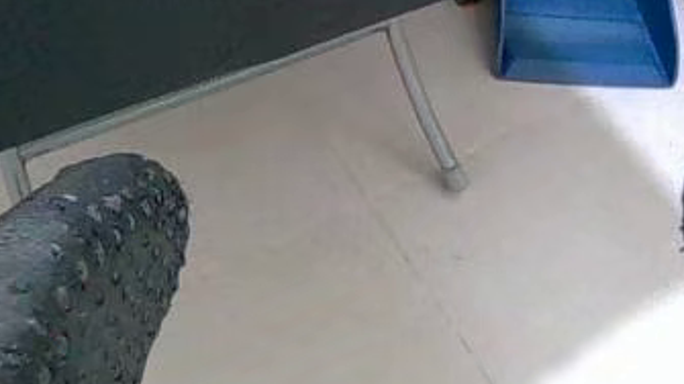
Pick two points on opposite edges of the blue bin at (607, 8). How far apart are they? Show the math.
True size: about 21.0 cm
Opposite edges: (493, 12), (673, 7)
Size in the image = sqrt((673 - 493)^2 + (12 - 7)^2) = 180 px
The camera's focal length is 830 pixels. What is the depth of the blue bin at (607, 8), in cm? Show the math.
Distance from the camera = focal length * true size / size in the image = 830 * 21.0 / 180 = 96.8 cm
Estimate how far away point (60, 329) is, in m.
0.07
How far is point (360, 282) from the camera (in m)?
0.87
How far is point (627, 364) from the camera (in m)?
0.86
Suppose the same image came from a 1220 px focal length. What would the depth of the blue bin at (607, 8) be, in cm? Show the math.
Distance from the camera = focal length * true size / size in the image = 1220 * 21.0 / 180 = 142.3 cm
